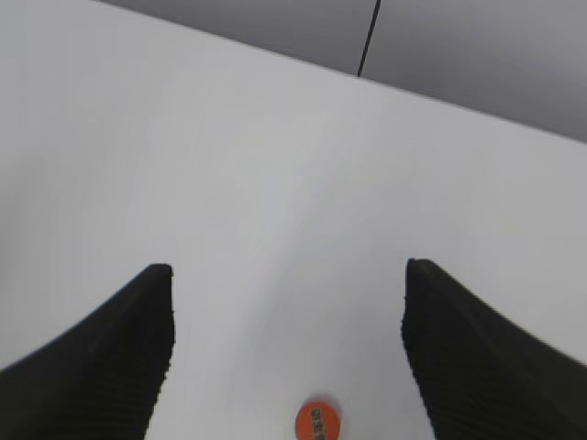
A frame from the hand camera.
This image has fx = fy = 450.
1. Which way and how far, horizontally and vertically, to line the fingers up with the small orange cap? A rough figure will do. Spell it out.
eighteen millimetres right, then one hundred eighty-three millimetres down
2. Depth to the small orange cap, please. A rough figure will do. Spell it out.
three hundred millimetres
